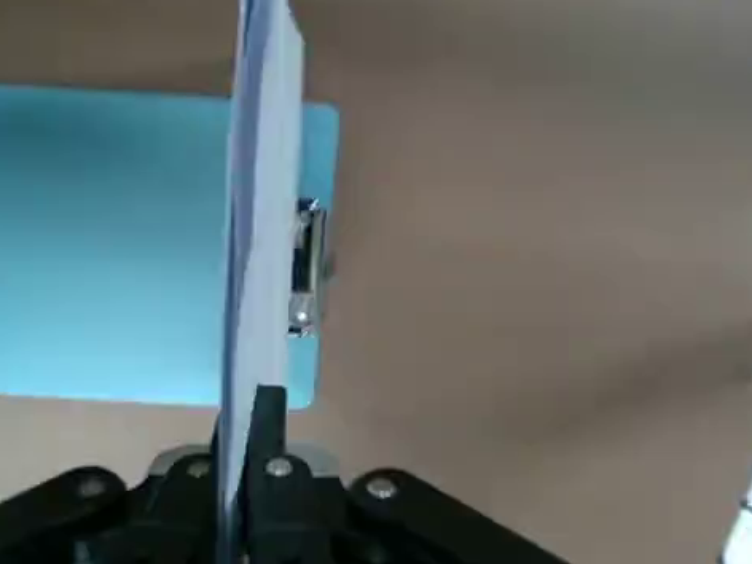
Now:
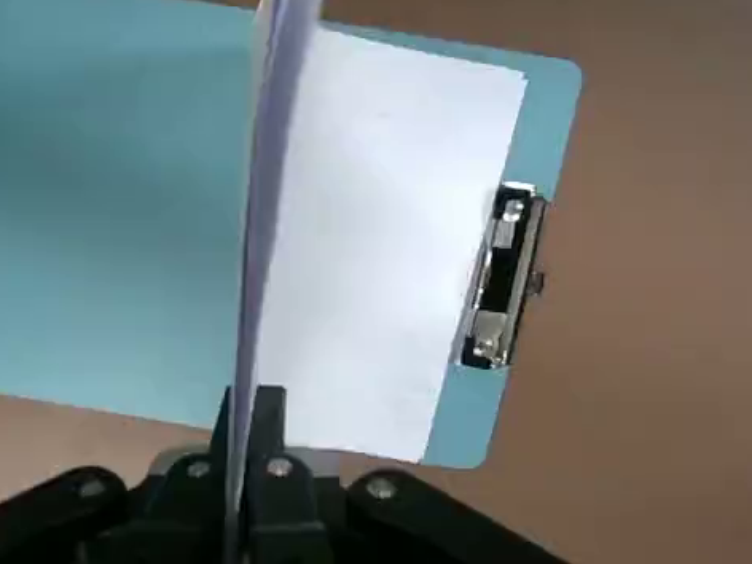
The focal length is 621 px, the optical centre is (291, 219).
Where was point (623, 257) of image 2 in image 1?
[392, 244]
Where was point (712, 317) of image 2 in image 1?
[465, 281]
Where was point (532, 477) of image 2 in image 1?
[351, 409]
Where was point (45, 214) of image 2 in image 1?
out of view
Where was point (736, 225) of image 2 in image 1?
[472, 213]
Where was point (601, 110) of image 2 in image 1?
[358, 139]
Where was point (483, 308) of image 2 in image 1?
[294, 290]
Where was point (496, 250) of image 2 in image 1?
[294, 250]
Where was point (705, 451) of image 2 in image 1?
[474, 378]
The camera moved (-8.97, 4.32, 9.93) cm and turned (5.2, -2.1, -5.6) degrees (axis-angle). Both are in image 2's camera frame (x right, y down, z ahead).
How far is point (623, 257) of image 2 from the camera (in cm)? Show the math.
In image 1: (392, 244)
Lens distortion: small
Without the rotation = (392, 244) rotated by (-5.2, 2.1, 5.6) degrees = (411, 312)
Disparity in x = 411 - 623 = -212 px
Pixels from centre = 411 - 291 = 120 px
Depth = (focal length * move right - pixels from centre * move ahead) / disparity = (621 * (-8.97) - 120 * 9.93) / (-212) = (-5570.37 - 1191.6) / (-212) = -6761.97 / (-212) = 31.9 cm
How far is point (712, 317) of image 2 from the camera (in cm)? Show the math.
In image 1: (465, 281)
Lens distortion: small
Without the rotation = (465, 281) rotated by (-5.2, 2.1, 5.6) degrees = (483, 358)
Disparity in x = 483 - 712 = -229 px
Pixels from centre = 483 - 291 = 192 px
Depth = (focal length * move right - pixels from centre * move ahead) / disparity = (621 * (-8.97) - 192 * 9.93) / (-229) = (-5570.37 - 1906.56) / (-229) = -7476.93 / (-229) = 32.7 cm
